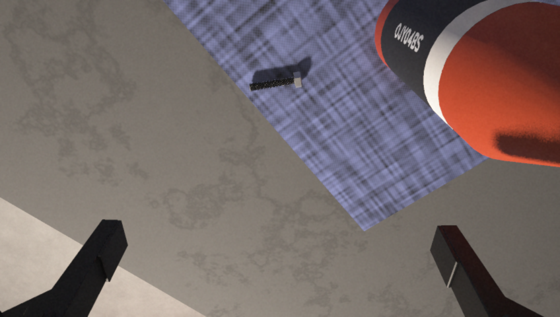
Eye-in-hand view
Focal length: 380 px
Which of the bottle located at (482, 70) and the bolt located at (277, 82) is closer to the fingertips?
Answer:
the bottle
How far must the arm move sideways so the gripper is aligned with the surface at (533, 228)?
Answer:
22.1 cm right
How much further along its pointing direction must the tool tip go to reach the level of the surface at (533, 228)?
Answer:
~15.2 cm
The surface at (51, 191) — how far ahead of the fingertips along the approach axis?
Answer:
~13.6 cm
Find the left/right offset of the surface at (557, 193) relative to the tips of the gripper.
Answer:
22.8 cm right
